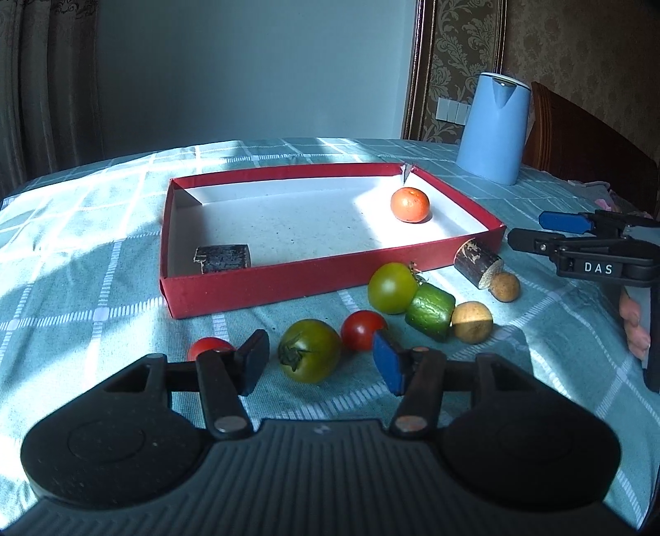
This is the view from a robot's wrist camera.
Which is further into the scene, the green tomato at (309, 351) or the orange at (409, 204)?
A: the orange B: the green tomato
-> A
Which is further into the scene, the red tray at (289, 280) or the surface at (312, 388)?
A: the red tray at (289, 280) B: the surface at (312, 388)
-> A
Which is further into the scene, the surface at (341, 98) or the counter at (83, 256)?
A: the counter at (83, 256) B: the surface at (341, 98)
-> B
